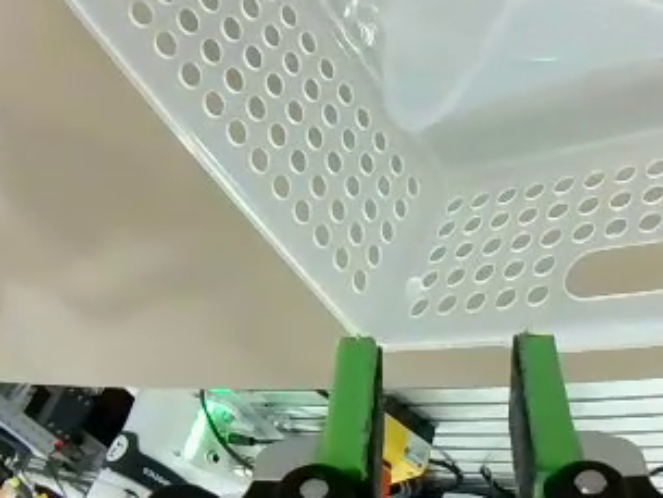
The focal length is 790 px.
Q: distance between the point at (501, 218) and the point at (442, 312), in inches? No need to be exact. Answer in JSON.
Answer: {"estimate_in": 2}
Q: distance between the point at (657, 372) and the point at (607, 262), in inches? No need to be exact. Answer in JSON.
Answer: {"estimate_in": 6}
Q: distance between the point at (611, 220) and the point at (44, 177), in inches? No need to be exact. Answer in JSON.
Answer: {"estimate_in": 13}
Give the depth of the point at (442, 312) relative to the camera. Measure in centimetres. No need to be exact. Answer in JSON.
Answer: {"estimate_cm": 27}
